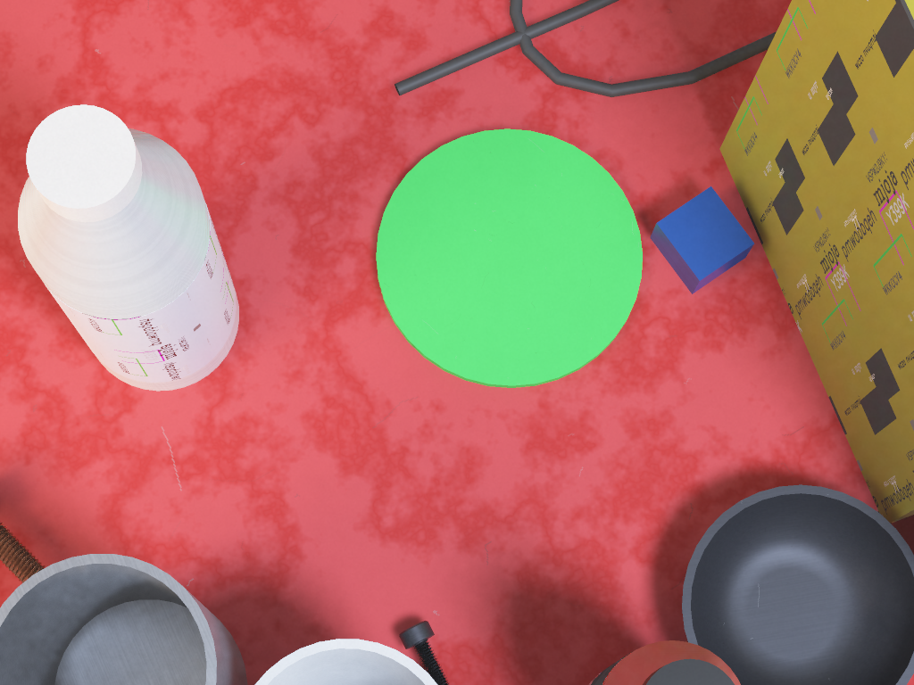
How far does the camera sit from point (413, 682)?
60.5 cm

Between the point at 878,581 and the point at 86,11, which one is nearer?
the point at 878,581

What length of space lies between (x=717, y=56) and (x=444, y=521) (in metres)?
0.206

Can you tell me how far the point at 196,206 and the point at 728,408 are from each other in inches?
8.88

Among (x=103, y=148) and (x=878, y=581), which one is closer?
(x=103, y=148)

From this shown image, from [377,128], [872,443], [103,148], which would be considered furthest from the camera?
[377,128]

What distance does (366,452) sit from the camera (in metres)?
0.694

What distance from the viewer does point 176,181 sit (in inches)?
22.40

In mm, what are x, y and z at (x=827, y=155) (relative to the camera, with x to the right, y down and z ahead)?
(117, -59, 607)

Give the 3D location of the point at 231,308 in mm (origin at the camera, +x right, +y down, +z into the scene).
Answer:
(-79, -12, 676)

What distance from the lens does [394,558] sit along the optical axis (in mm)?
686

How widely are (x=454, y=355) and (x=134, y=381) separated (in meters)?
0.116

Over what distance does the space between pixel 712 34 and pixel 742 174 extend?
0.207 ft

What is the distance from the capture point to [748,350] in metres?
0.706

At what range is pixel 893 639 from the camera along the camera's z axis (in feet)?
2.192

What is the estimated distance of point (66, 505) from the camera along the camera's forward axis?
27.04 inches

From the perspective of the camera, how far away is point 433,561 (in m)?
0.686

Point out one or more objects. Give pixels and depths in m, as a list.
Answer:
- bottle (127, 248): 0.556 m
- coaster (509, 258): 0.708 m
